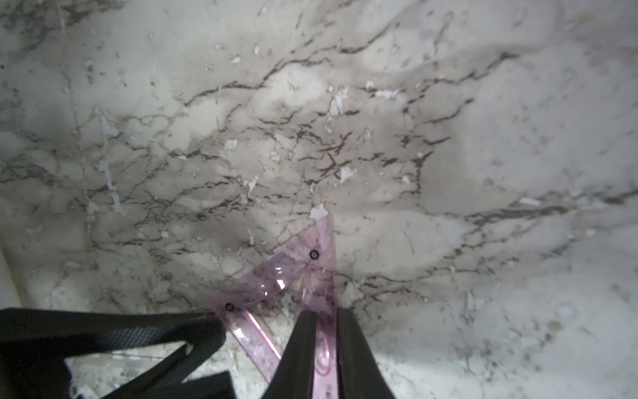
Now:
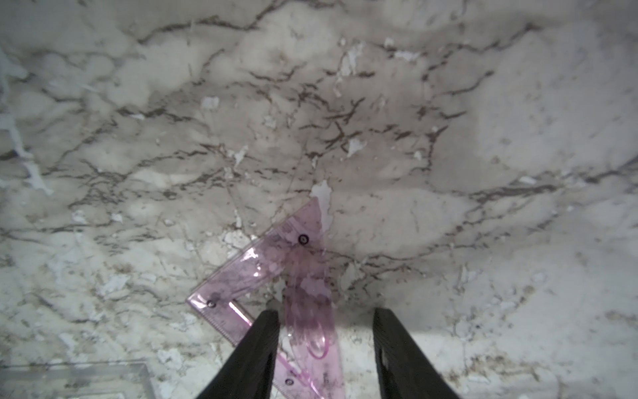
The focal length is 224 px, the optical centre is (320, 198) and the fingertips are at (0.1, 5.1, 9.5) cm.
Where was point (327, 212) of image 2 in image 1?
[324, 232]
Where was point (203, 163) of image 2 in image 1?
[225, 191]
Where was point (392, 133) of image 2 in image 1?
[379, 160]
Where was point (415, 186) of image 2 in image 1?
[406, 208]
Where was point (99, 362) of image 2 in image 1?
[145, 356]
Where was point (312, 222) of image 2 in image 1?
[312, 242]
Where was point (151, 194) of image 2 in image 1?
[188, 216]
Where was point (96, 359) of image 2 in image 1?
[143, 353]
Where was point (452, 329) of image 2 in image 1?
[465, 363]
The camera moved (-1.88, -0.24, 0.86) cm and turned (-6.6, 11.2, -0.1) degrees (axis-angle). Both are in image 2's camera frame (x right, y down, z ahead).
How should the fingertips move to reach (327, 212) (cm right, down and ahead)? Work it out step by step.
Match in image 1: (324, 232)
Lens distortion: small
Corrected for the turn = (324, 232) rotated by (6.6, -11.2, 0.1) degrees = (280, 206)
Disparity in x = 280 - 327 = -47 px
Pixels from centre = 280 - 320 = -40 px
Depth = (focal length · move right - pixels from centre · move ahead) / disparity = (224 · (-1.88) - (-40) · 0.86) / (-47) = (-421.12 - (-34.4)) / (-47) = -386.72 / (-47) = 8.2 cm
Right of the camera = (x - centre x) · depth / focal length = (327 - 320) · 8.2 / 224 = 0.3 cm
Down from the camera = (y - centre y) · depth / focal length = (212 - 198) · 8.2 / 224 = 0.5 cm
From the fingertips = (right, down, depth) - fingertips = (0.3, 0.5, 8.2) - (0.1, 5.1, 9.5) = (0.2, -4.6, -1.3) cm
If I closed now, would that point be between the fingertips? no
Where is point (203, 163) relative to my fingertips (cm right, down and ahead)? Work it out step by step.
Match in image 1: (225, 191)
Lens distortion: small
Corrected for the turn = (225, 191) rotated by (6.6, -11.2, 0.1) degrees = (166, 162)
Disparity in x = 166 - 203 = -37 px
Pixels from centre = 166 - 320 = -154 px
Depth = (focal length · move right - pixels from centre · move ahead) / disparity = (224 · (-1.88) - (-154) · 0.86) / (-37) = (-421.12 - (-132.44)) / (-37) = -288.68 / (-37) = 7.8 cm
Right of the camera = (x - centre x) · depth / focal length = (203 - 320) · 7.8 / 224 = -4.1 cm
Down from the camera = (y - centre y) · depth / focal length = (163 - 198) · 7.8 / 224 = -1.2 cm
From the fingertips = (right, down, depth) - fingertips = (-4.1, -1.2, 7.8) - (0.1, 5.1, 9.5) = (-4.2, -6.3, -1.7) cm
If I closed now, would that point be between the fingertips? no
